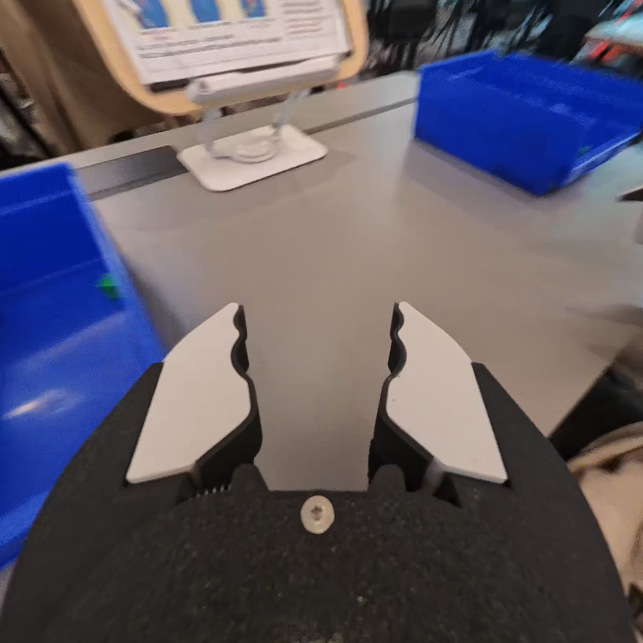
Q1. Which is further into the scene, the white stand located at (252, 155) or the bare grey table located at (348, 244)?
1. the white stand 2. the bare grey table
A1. 1. the white stand

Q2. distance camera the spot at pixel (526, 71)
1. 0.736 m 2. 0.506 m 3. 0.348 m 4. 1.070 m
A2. 2. 0.506 m

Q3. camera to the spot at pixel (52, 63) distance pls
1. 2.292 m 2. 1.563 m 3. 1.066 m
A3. 3. 1.066 m

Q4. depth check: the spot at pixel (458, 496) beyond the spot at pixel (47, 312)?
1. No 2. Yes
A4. 1. No

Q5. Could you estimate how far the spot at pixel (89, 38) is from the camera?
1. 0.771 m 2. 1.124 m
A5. 2. 1.124 m

